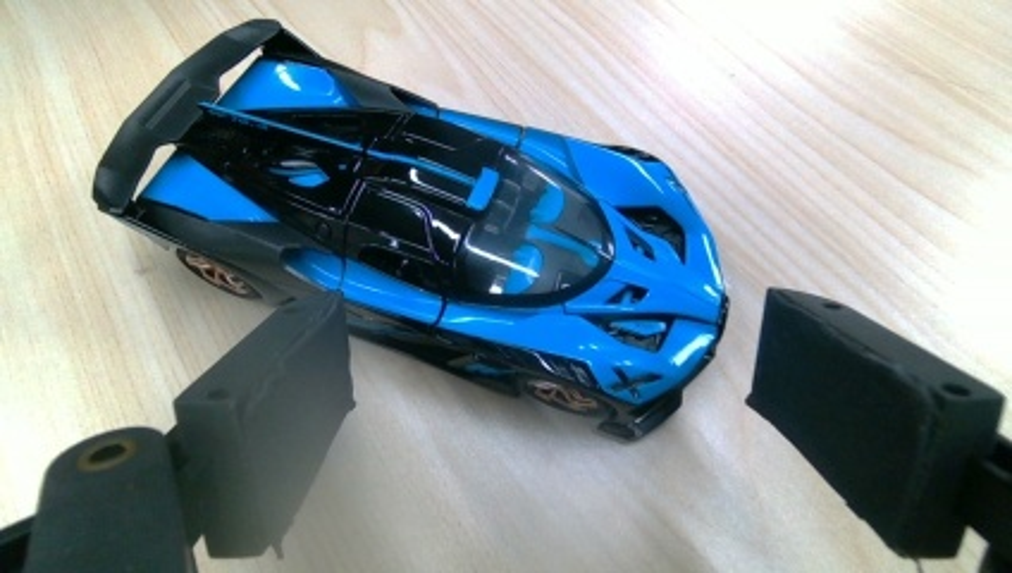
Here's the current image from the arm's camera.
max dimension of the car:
0.15 metres.
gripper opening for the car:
0.06 metres.
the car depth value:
0.11 metres.
